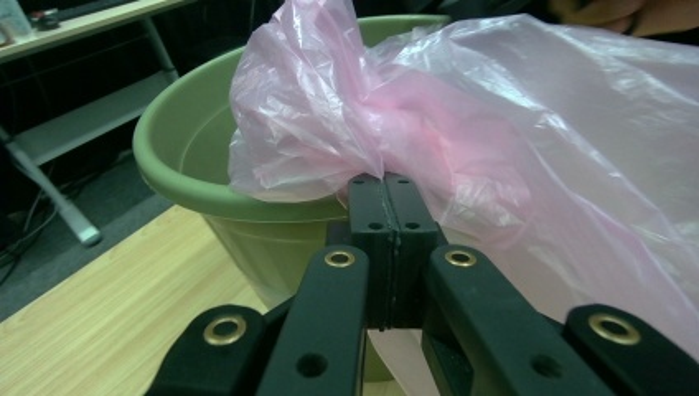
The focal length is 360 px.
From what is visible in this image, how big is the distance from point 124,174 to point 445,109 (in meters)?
2.12

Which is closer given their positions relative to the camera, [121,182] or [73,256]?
[73,256]

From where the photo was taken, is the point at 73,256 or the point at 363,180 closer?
the point at 363,180

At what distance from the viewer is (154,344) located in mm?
314

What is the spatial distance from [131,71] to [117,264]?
176.5 centimetres

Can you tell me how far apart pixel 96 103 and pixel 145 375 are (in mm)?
1811

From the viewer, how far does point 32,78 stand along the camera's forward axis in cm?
151.5

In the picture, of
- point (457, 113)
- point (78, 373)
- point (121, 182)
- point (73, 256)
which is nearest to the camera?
point (457, 113)

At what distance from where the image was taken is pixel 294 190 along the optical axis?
4.46 inches

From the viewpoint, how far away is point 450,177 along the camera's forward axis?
11.4cm

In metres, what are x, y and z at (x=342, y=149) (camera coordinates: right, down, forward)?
(-0.002, -0.015, 0.107)

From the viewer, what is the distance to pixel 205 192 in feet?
0.44

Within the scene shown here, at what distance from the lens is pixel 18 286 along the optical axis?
133.9 centimetres

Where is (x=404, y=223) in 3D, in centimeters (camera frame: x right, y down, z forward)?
(1.3, 0.6, 8.4)

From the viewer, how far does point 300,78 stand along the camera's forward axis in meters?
0.12

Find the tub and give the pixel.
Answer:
(188, 134)

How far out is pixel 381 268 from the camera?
8.4 centimetres

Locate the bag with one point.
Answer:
(513, 124)

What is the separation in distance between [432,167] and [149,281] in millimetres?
364
